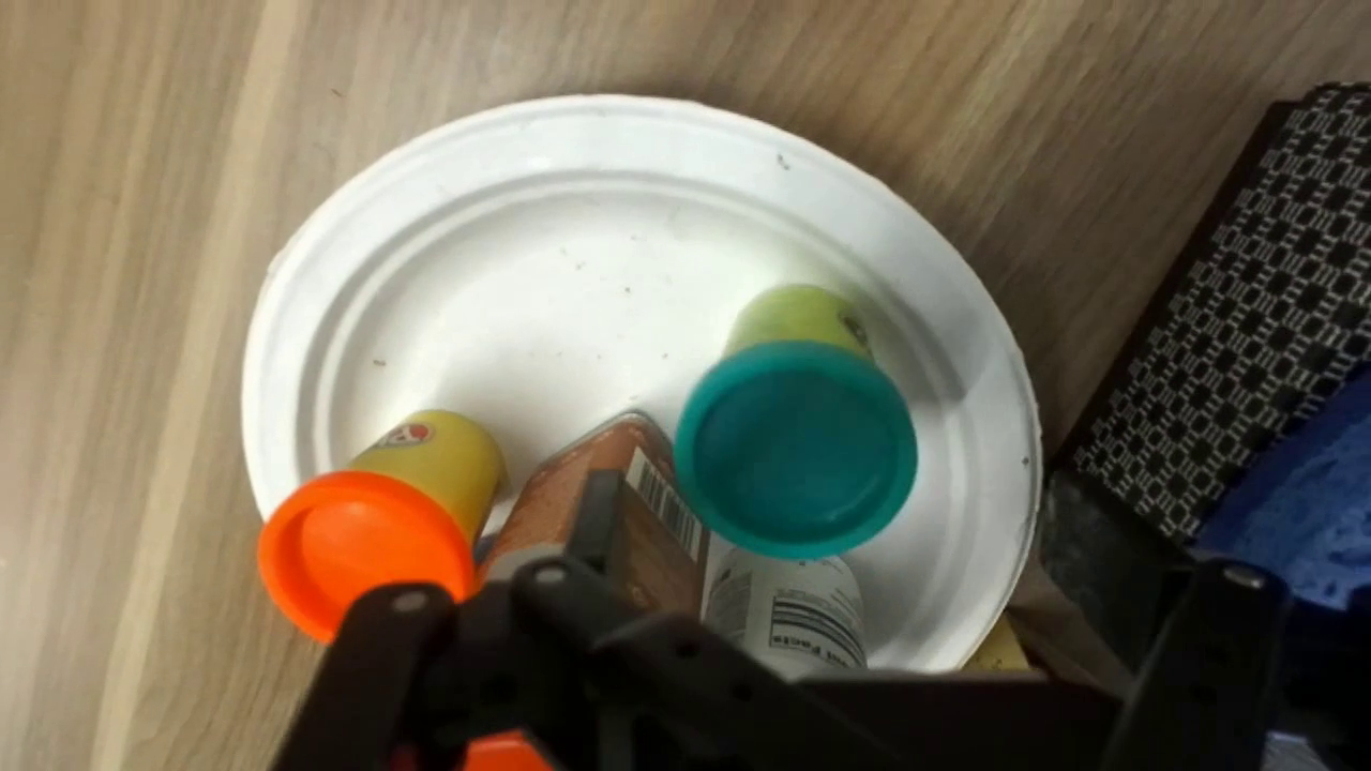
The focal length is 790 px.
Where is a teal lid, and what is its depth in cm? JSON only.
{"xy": [797, 453], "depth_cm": 16.1}
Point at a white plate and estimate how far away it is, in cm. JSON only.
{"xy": [516, 280], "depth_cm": 21.1}
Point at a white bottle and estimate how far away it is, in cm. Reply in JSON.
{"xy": [783, 608], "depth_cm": 20.6}
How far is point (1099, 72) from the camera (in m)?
0.179
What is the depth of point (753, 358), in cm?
15.5
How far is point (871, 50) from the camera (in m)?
0.182
